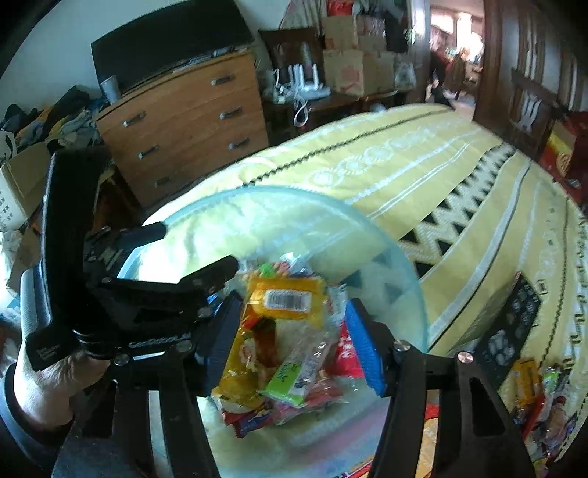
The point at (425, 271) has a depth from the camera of 33 centimeters.
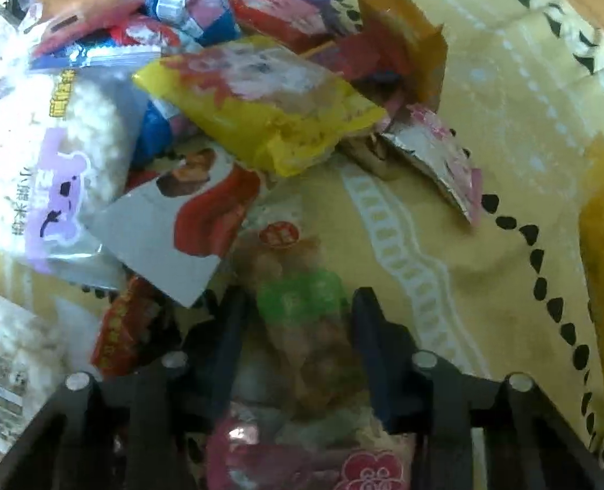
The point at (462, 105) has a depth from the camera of 22 centimeters.
